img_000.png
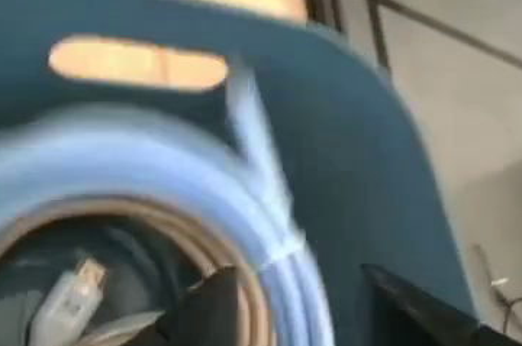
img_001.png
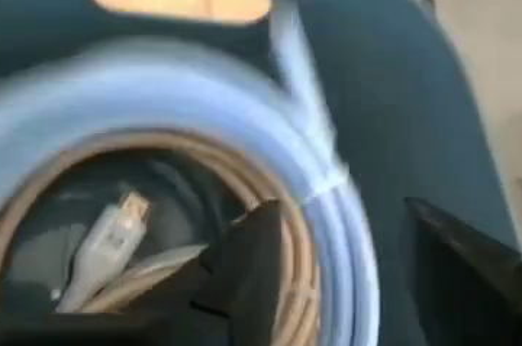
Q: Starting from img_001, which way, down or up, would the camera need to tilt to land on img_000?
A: up
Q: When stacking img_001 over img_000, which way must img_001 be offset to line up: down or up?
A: down
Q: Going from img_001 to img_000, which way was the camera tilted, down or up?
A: up
